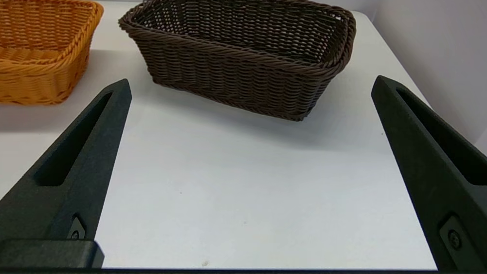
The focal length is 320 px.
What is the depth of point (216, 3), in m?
0.50
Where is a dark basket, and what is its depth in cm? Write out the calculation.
Pixel: (241, 74)
Edge pixels: (119, 23), (343, 69)
Span in pixels = sqrt((343 - 119)^2 + (69 - 23)^2) = 229 px
Physical span: about 26.8 cm
Depth = focal length * physical span / span in pixels = 320 * 26.8 / 229 = 37.4 cm
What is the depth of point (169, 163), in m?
0.33
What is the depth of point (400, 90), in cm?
10.6
